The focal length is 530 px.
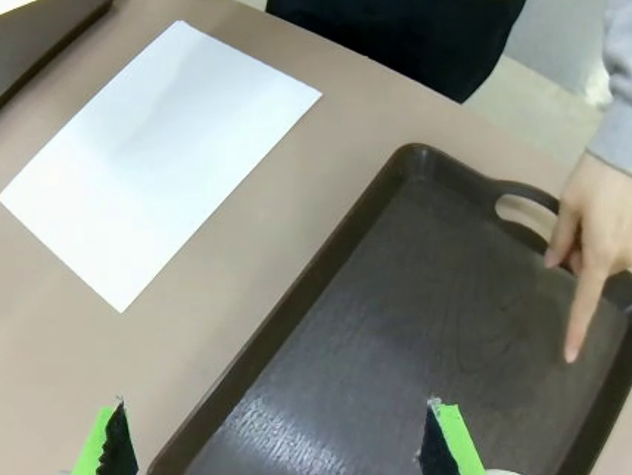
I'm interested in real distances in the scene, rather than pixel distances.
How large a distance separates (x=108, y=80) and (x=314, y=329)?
37.6cm

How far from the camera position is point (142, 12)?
0.615 metres

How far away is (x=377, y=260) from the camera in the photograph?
0.457 m

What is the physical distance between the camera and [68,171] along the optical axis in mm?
514

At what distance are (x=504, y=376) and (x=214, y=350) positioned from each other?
24.3 cm

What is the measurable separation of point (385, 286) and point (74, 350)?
0.280 metres

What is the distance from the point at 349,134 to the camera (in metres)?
0.521

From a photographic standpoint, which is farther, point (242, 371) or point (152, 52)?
point (152, 52)

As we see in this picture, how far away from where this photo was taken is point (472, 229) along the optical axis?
0.468m

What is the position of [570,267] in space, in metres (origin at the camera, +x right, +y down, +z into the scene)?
(0.226, 0.024, 0.434)

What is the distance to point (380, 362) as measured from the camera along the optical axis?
0.419 m

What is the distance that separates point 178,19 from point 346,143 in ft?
0.915

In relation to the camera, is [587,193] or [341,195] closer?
[587,193]

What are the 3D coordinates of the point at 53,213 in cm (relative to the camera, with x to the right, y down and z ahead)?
(-26.4, -2.7, 49.3)

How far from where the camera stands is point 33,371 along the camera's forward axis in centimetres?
42.5

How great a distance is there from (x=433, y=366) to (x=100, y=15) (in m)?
0.577

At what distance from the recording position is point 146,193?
49.8cm

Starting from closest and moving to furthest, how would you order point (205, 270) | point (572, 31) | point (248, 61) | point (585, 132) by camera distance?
point (205, 270)
point (248, 61)
point (585, 132)
point (572, 31)

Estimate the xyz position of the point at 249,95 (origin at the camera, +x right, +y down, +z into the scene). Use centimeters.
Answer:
(-6.8, -15.1, 54.6)

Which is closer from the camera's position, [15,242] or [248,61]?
[15,242]

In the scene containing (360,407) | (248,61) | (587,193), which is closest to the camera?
(587,193)

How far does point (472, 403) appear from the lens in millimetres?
403

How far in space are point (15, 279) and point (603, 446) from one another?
21.69 inches
